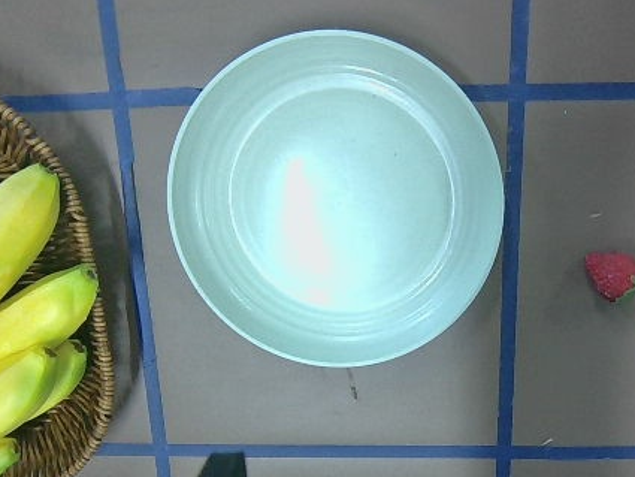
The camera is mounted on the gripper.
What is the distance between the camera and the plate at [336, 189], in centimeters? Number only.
43
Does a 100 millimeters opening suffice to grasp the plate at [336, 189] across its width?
no
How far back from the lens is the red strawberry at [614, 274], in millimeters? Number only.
415
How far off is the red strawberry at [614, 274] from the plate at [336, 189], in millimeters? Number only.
175
